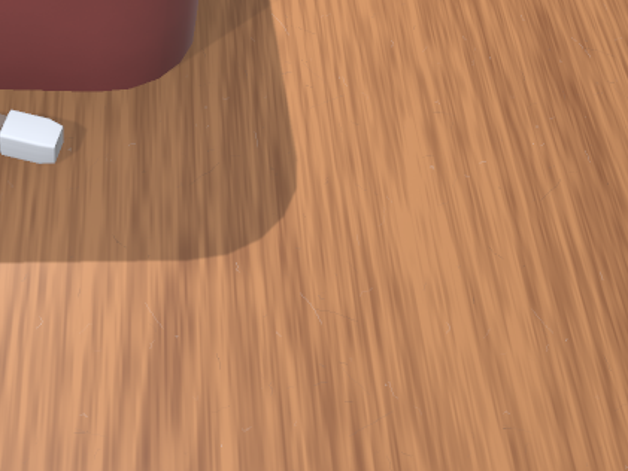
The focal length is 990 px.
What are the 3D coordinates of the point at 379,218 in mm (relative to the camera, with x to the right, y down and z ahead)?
(28, -7, 423)

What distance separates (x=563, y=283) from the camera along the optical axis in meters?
0.423

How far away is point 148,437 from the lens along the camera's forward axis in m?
0.348

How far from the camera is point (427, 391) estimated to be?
381 mm

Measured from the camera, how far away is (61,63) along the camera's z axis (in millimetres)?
414

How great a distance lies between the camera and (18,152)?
15.71 inches

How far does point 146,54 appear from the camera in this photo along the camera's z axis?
1.393 ft

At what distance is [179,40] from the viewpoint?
43.7 cm

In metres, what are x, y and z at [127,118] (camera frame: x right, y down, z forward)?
(-0.081, -0.051, 0.427)

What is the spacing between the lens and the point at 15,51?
0.405 meters

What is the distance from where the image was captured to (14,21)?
391mm

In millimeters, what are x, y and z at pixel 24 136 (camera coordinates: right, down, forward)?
(-116, -40, 394)
